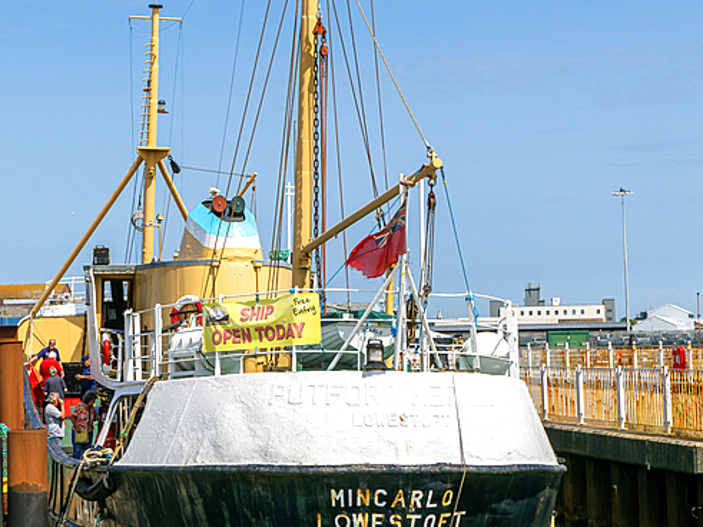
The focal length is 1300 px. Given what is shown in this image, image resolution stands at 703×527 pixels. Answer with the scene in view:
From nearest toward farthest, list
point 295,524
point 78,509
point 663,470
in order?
point 295,524 < point 78,509 < point 663,470

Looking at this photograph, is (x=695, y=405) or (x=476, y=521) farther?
(x=695, y=405)

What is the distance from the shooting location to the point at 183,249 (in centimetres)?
2313

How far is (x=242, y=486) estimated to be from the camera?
14.8m

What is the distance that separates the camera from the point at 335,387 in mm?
15015

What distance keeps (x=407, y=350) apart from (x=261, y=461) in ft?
7.68

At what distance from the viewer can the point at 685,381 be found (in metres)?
26.1

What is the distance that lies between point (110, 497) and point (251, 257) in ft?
22.4

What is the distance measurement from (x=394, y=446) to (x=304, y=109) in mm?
6806

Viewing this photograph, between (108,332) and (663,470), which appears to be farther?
(663,470)

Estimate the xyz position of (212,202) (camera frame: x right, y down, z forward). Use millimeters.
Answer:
(-2383, -1041, 22179)

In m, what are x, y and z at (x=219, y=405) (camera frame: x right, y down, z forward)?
(-1.55, 1.68, 15.26)

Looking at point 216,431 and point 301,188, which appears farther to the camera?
point 301,188

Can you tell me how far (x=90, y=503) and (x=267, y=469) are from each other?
3778mm

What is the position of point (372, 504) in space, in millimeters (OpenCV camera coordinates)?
(228, 2698, 14728)

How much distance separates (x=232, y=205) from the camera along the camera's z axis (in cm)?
2173

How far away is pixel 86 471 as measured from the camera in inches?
674

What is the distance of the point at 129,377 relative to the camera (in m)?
18.2

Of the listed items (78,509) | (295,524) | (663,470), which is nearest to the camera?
(295,524)

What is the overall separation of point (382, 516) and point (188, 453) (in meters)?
2.40

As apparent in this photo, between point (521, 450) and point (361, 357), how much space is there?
7.16 ft

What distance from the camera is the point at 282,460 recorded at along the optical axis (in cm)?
1471

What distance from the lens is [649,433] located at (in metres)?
25.2
